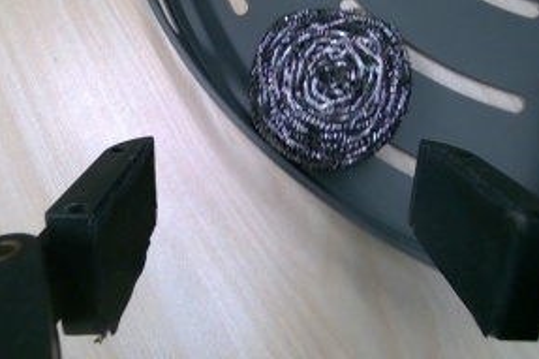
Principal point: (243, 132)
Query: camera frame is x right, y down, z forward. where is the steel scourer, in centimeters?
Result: (3.0, -1.6, 14.0)
